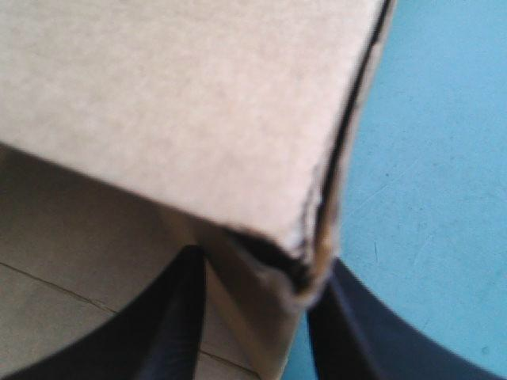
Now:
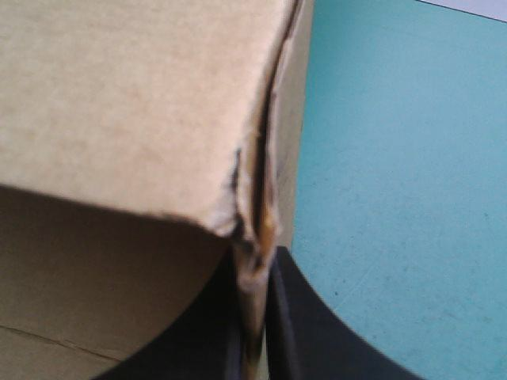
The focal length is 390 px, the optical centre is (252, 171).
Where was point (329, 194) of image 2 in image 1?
[384, 94]
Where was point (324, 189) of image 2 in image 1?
[380, 90]
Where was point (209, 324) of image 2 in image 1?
on the gripper
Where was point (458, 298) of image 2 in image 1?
[501, 184]
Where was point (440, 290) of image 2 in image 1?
[484, 176]
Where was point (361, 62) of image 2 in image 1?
out of view
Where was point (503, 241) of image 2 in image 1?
out of view
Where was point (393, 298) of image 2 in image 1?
[440, 181]
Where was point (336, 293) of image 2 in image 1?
[387, 174]
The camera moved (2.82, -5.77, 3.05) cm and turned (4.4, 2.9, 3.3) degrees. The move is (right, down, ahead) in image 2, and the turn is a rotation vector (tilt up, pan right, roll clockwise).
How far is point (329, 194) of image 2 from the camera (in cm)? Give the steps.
Same point in image 1: (384, 94)
Lens distortion: small
With the camera's turn undone = (384, 94) rotated by (-4.4, -2.9, -3.3) degrees = (357, 119)
Parallax in y = 119 - 194 = -75 px
Pixels from centre = 119 - 171 = -52 px
Depth = (focal length · move down - pixels from centre · move ahead) / parallax = (390 · (-5.77) - (-52) · 3.05) / (-75) = (-2250.3 - (-158.6)) / (-75) = -2091.7 / (-75) = 27.9 cm
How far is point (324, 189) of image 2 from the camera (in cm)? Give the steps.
Same point in image 1: (380, 90)
Lens distortion: small
With the camera's turn undone = (380, 90) rotated by (-4.4, -2.9, -3.3) degrees = (353, 115)
Parallax in y = 115 - 189 = -74 px
Pixels from centre = 115 - 171 = -56 px
Depth = (focal length · move down - pixels from centre · move ahead) / parallax = (390 · (-5.77) - (-56) · 3.05) / (-74) = (-2250.3 - (-170.8)) / (-74) = -2079.5 / (-74) = 28.1 cm
